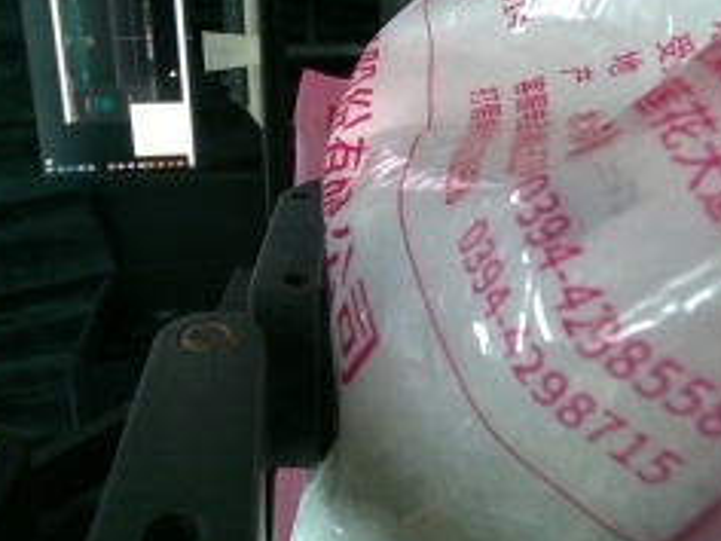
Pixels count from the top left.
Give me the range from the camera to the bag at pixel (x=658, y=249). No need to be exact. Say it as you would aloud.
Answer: Six centimetres
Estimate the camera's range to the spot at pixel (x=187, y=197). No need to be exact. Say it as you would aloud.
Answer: Two hundred three centimetres
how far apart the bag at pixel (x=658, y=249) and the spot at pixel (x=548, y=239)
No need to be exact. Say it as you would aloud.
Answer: One centimetre
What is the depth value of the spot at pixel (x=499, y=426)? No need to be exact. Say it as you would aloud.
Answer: Seven centimetres
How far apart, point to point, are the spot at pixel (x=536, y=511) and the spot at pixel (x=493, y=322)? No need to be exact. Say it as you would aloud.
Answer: Two centimetres
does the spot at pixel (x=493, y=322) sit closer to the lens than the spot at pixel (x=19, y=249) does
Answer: Yes
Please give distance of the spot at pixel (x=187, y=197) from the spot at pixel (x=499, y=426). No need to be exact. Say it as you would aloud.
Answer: Two hundred five centimetres
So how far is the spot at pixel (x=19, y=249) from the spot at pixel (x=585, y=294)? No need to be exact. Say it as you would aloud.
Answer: Two hundred thirty-six centimetres
